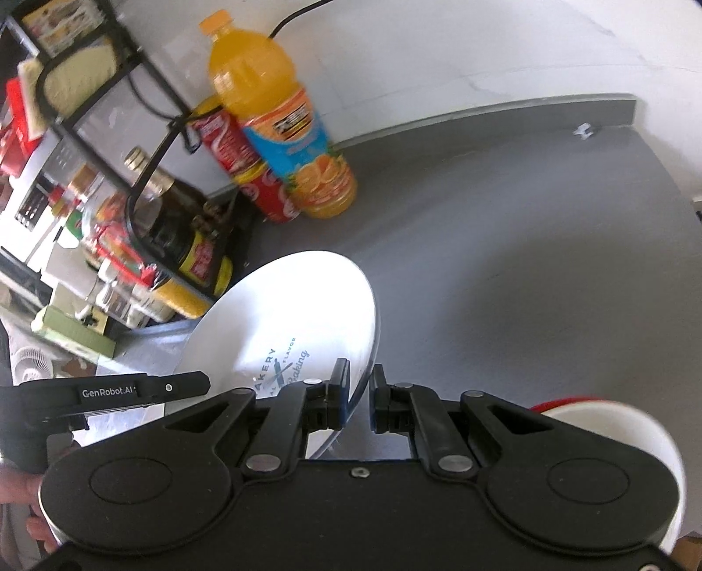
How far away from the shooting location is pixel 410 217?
362 mm

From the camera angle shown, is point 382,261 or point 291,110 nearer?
point 291,110

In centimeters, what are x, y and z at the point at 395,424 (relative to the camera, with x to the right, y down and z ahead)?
(1.1, 4.1, 9.4)

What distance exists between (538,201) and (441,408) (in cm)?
31.3

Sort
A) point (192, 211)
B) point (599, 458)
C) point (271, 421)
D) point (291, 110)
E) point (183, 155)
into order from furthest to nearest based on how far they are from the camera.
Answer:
point (183, 155), point (192, 211), point (291, 110), point (271, 421), point (599, 458)

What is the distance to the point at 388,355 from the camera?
11.60 inches

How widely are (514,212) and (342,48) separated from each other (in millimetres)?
260

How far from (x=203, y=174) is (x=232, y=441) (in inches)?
18.63

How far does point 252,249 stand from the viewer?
43.7cm

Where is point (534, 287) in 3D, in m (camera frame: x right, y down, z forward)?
(0.161, -0.002, 0.271)

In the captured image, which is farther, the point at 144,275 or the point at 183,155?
the point at 183,155

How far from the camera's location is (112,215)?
10.31 inches

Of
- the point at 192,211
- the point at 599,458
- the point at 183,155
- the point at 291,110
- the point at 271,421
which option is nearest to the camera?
the point at 599,458

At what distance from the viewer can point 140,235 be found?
0.256 m

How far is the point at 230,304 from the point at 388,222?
211mm

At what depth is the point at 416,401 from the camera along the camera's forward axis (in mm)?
86

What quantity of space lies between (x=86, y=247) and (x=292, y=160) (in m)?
0.325

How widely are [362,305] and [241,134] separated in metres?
0.286

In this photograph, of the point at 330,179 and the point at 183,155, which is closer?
the point at 330,179

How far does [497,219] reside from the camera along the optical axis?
1.044 ft

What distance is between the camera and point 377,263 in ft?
1.139

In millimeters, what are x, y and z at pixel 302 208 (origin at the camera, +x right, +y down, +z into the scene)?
(-71, -102, 398)

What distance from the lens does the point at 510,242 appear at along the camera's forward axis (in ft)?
0.985
